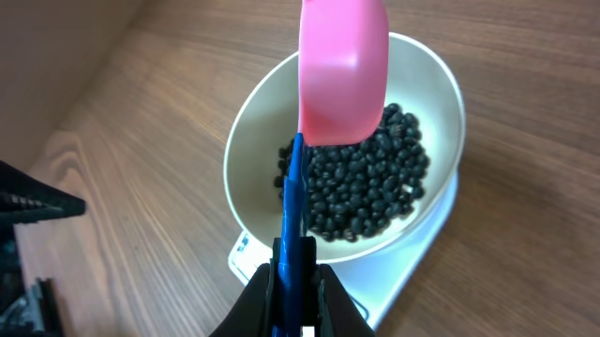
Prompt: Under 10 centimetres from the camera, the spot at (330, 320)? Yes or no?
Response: yes

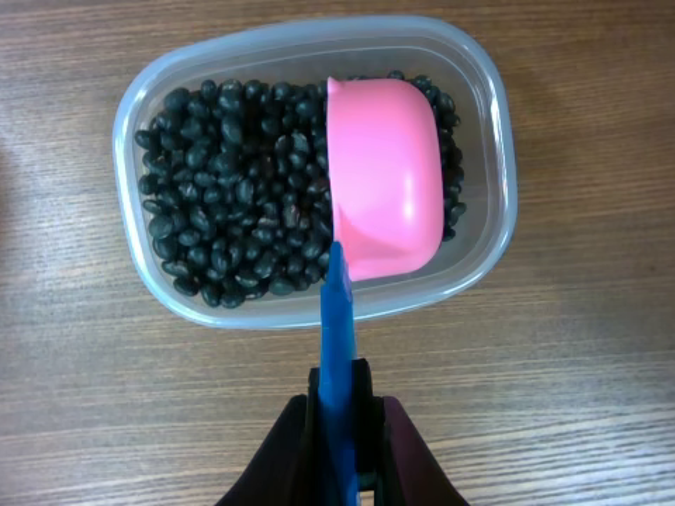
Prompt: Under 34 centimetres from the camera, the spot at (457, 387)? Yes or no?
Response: yes

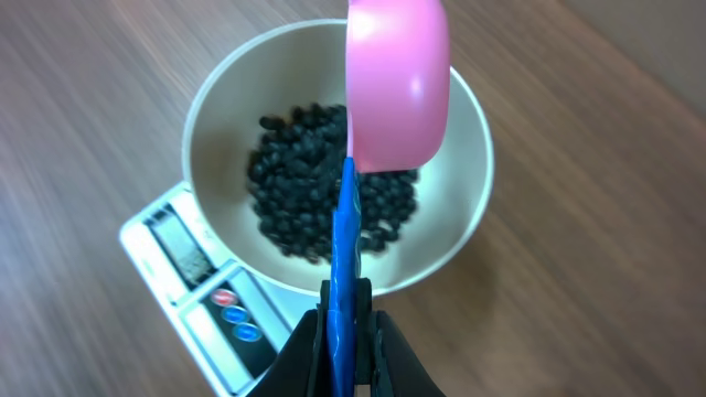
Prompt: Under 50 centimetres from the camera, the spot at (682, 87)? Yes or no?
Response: yes

